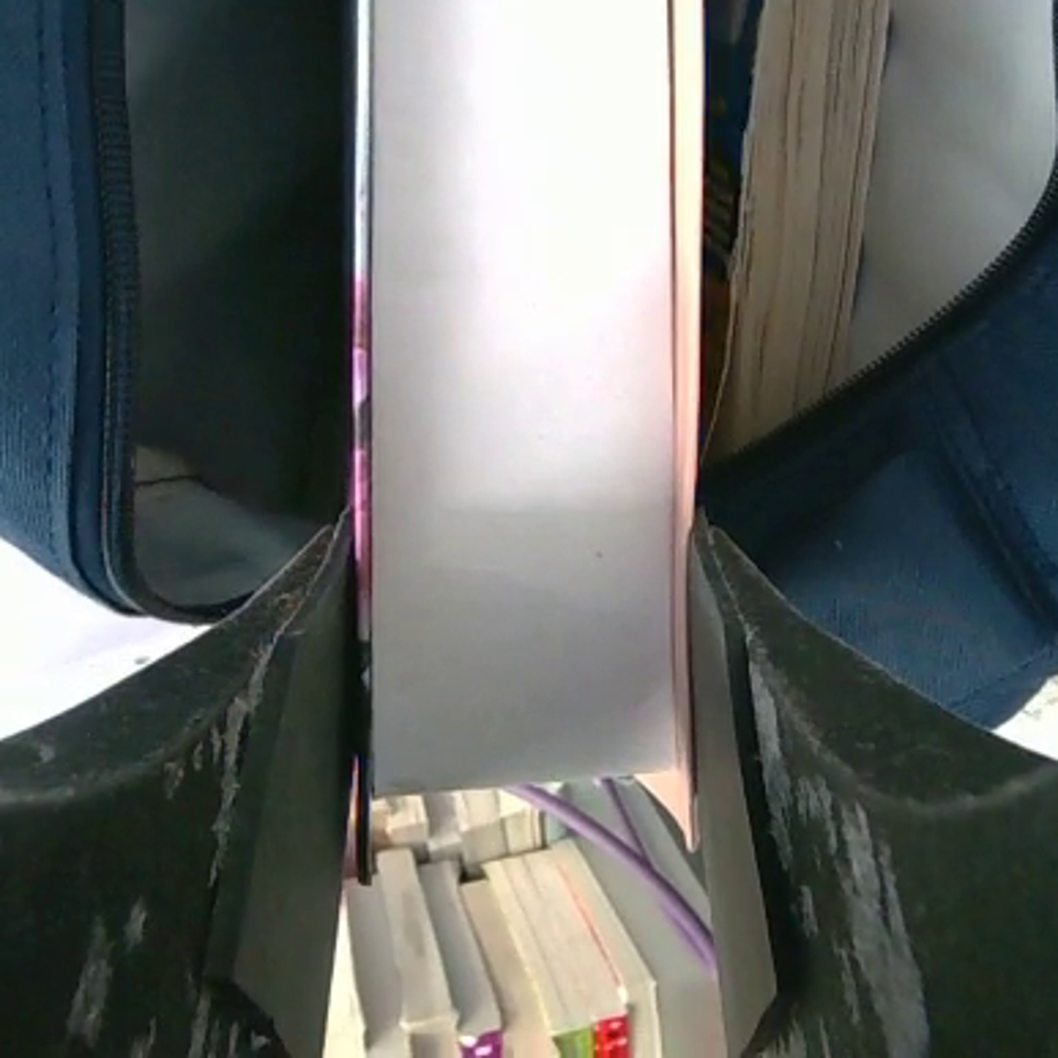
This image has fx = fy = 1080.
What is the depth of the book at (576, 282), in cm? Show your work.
Physical span ≈ 4.3 cm
Opposite edges: (356, 280), (698, 284)
Span in pixels = sqrt((698 - 356)^2 + (284 - 280)^2) = 342 px
Distance = focal length * physical span / span in pixels = 1080 * 4.3 / 342 = 13.6 cm
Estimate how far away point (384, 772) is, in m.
0.135
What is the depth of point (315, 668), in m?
0.107
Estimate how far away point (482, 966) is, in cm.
59.7
